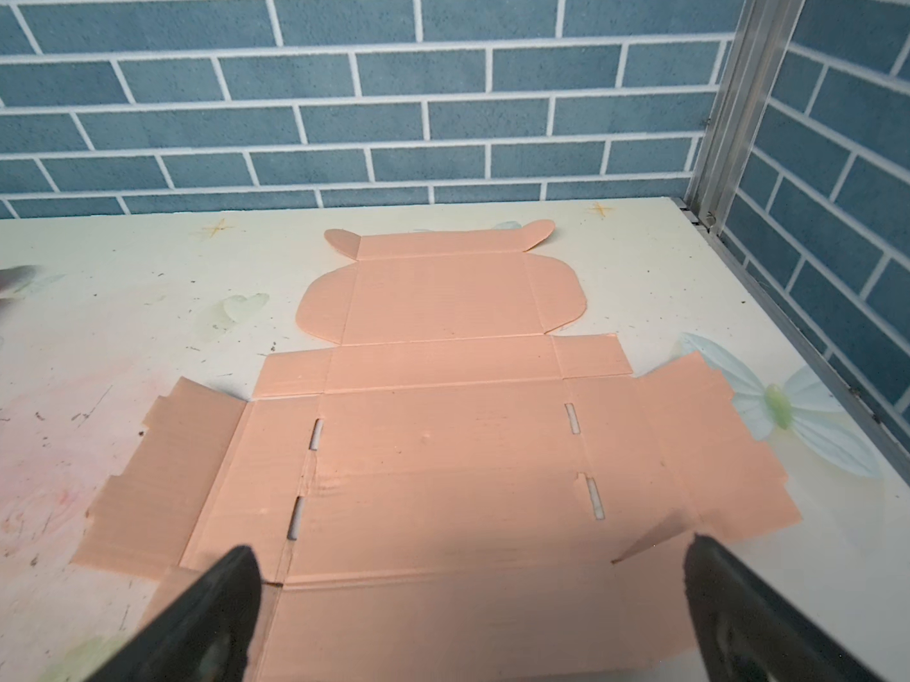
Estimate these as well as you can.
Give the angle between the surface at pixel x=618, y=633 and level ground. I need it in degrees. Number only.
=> 3
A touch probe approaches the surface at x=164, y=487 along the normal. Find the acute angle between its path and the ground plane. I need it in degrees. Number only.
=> 49
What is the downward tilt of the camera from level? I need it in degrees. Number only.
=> 43
